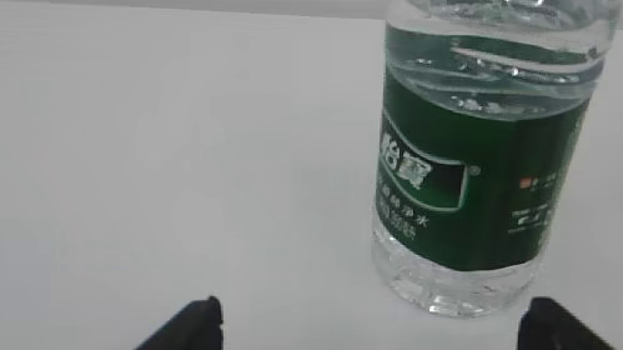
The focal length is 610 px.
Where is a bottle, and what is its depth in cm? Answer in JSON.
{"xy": [503, 10], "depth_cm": 14.3}
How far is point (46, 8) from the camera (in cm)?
37.5
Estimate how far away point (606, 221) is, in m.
0.24
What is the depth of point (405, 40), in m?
0.16
